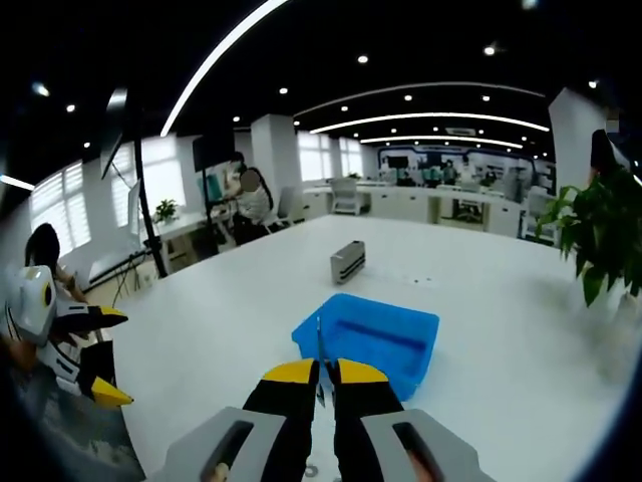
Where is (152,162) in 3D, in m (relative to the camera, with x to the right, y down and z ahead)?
(-3.461, -1.942, 2.928)

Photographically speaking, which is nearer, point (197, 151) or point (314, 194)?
point (197, 151)

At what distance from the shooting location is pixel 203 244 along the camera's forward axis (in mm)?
2484

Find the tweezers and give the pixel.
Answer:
(320, 349)

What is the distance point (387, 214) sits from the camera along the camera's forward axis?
8.795 ft

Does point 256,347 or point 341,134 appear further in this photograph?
point 341,134

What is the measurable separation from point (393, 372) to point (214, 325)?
1.066 feet

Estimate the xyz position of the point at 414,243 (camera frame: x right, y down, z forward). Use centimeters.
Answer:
(31.0, -4.9, 67.6)

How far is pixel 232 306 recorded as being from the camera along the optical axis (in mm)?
419

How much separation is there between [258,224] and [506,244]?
7.372 ft

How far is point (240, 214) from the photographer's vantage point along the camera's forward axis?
88.38 inches

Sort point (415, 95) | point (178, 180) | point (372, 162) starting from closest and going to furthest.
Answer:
point (415, 95)
point (178, 180)
point (372, 162)

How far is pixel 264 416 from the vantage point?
5.2 cm

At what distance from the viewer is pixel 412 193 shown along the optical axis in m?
2.39

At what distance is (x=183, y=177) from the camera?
3567 millimetres

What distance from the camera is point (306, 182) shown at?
5452 mm

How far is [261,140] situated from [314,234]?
4.05 metres

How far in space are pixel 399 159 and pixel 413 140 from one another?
0.77m
